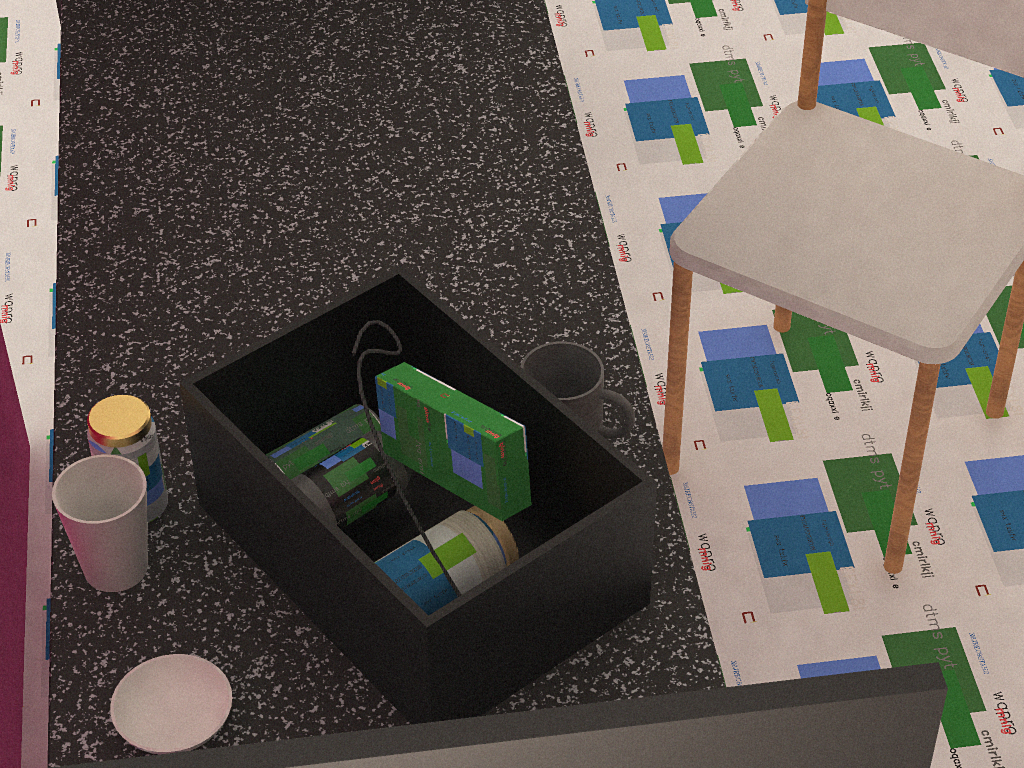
Less than 4.2 m between the lens and the cup @ (x=97, y=499)? Answer yes or no. -> yes
Distance between the bottle @ (x=352, y=480) and the box @ (x=454, y=440) please -> ~0.14 m
What distance is the surface at (x=285, y=468) from the camera at? -> I'd estimate 2.06 m.
